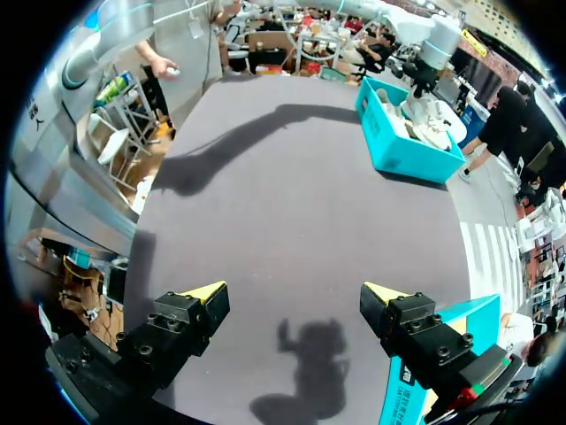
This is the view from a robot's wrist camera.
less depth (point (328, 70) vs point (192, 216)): point (192, 216)
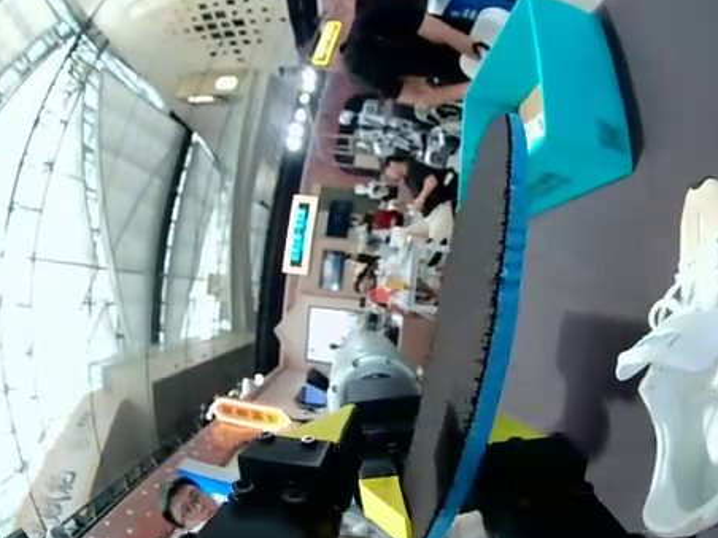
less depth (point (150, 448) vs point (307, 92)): point (150, 448)
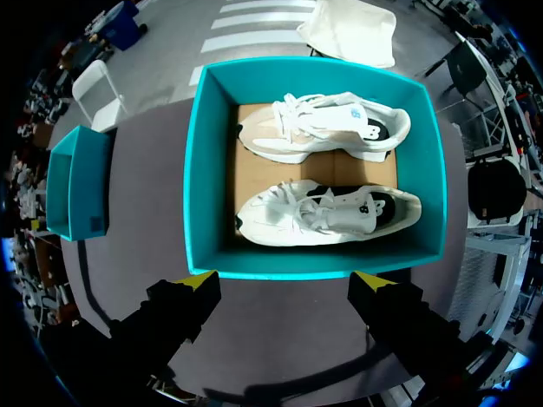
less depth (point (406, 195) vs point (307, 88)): point (406, 195)
